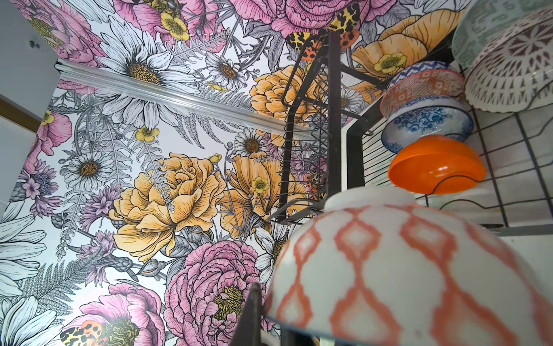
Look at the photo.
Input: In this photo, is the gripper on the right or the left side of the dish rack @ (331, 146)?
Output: left
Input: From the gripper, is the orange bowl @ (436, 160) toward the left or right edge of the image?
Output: right
